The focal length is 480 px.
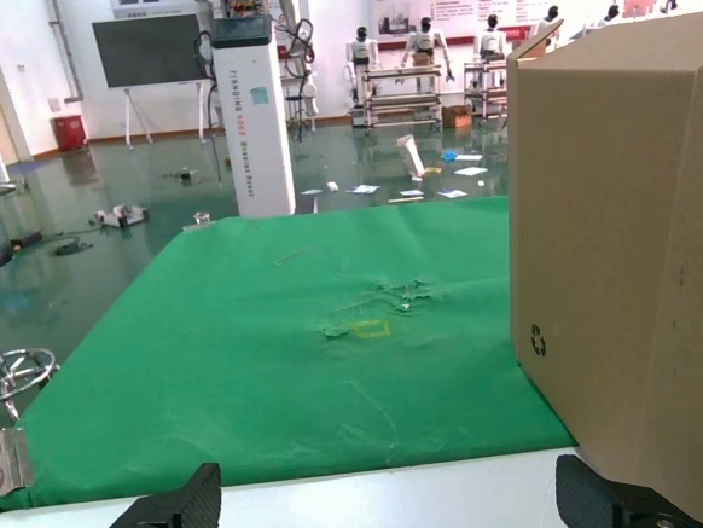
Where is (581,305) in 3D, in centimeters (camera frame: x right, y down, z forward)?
(13.5, 2.4, 27.7)

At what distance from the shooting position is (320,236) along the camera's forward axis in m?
0.728

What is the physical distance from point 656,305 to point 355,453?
204mm

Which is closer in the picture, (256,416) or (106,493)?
(106,493)

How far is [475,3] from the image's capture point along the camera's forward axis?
473.9 cm

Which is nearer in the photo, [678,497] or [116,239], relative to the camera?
[678,497]

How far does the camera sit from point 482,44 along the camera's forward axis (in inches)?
189.61

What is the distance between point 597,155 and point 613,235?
0.133 feet

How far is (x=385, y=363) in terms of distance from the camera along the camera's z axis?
1.354 feet

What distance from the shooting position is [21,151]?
4808 mm

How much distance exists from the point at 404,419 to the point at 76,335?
1.980m

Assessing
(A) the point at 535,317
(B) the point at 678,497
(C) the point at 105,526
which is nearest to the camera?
(B) the point at 678,497

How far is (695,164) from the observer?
17.7 centimetres

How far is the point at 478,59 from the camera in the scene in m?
4.892

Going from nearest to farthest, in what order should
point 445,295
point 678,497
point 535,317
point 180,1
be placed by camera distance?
point 678,497, point 535,317, point 445,295, point 180,1

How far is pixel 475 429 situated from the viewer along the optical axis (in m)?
0.335

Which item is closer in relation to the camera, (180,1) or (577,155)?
(577,155)

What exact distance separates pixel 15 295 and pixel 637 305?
2.748 m

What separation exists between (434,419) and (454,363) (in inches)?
2.92

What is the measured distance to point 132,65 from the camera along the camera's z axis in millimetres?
4997

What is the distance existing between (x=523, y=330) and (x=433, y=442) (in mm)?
118

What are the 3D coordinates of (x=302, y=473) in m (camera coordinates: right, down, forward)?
(-0.032, 0.138, 0.309)

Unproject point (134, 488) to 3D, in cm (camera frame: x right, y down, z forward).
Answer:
(-14.1, 14.6, 30.4)
